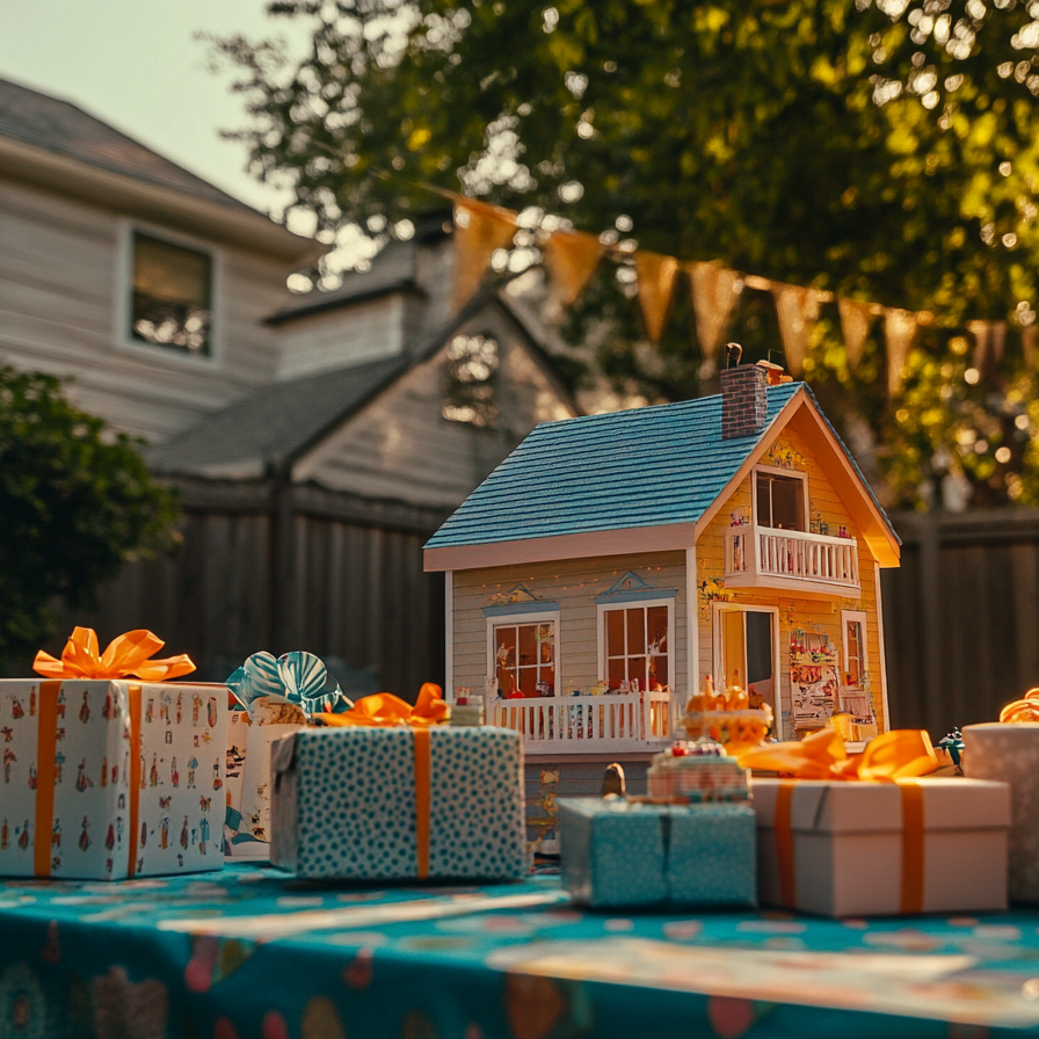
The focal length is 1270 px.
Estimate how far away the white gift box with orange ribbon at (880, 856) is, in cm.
161.3
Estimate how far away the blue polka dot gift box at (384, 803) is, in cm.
189.6
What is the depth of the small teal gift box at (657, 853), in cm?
160.5
